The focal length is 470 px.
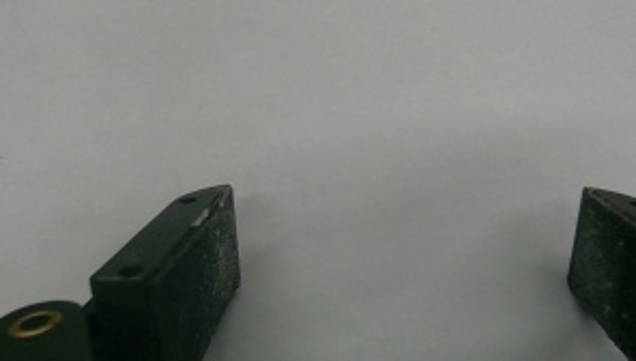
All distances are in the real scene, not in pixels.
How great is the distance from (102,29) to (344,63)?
3.30 inches

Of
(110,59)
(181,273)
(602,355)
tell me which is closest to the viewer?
(181,273)

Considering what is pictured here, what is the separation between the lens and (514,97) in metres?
0.15

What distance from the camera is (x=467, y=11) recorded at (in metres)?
0.16

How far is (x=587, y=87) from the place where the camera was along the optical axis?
0.15 metres

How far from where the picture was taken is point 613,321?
0.286 ft

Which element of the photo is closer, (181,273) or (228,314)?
(181,273)

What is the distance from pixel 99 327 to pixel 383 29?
128mm

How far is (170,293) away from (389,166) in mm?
87

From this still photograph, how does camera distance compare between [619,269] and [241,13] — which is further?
[241,13]

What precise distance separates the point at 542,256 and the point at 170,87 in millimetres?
129

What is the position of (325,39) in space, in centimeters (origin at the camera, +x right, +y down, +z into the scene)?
(0.3, -4.8, 16.0)

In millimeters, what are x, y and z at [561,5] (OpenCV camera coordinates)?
(85, -61, 155)

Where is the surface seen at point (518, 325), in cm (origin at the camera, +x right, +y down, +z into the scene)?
(5.7, 4.1, 12.8)

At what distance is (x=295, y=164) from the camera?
148 mm

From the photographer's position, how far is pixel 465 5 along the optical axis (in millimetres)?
159

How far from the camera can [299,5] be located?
0.16 m

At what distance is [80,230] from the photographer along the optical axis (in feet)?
0.47

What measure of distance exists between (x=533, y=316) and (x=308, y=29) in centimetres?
11.7

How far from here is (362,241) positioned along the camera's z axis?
139 millimetres

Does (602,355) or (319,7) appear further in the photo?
(319,7)

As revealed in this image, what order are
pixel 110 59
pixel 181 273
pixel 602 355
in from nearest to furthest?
pixel 181 273
pixel 602 355
pixel 110 59

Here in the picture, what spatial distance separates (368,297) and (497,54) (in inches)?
3.63
